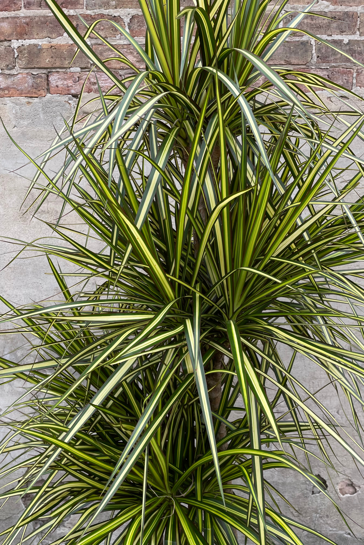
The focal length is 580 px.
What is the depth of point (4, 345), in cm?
176.3
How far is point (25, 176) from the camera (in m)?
1.77
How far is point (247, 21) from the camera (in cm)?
107.5
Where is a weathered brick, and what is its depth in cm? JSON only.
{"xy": [50, 56], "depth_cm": 170.6}
